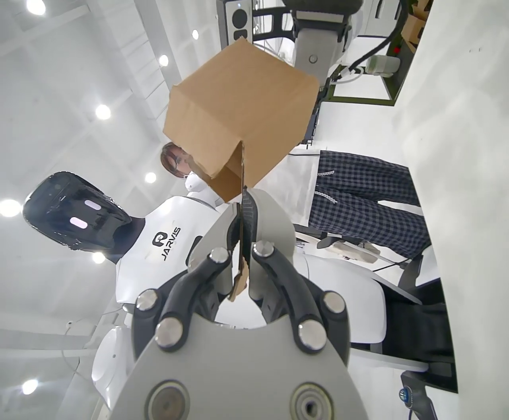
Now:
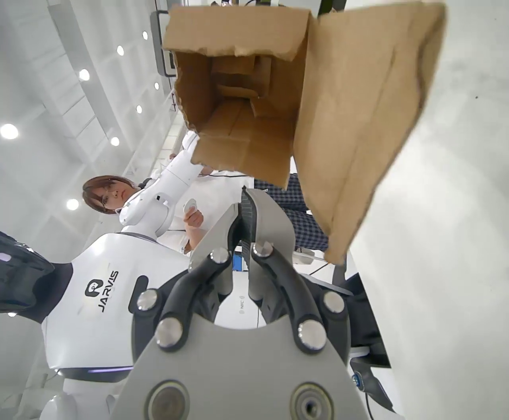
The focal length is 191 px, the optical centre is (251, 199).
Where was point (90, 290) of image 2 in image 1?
[157, 240]
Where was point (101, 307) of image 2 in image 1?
[164, 256]
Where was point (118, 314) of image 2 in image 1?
[177, 263]
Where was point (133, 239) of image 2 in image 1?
[195, 203]
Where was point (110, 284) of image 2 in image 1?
[173, 238]
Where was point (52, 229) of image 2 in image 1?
[135, 196]
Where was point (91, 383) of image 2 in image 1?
hidden
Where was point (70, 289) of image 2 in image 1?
[141, 238]
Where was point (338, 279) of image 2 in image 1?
[406, 284]
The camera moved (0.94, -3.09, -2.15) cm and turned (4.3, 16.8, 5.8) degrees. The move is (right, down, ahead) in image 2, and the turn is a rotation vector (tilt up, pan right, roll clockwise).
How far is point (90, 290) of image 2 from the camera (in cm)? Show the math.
Match in image 1: (157, 240)
Lens distortion: too large to triangulate
Depth by eye ≈ 32.2 cm
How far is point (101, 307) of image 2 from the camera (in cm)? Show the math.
Match in image 1: (164, 256)
Lens distortion: too large to triangulate
Depth by eye ≈ 31.0 cm
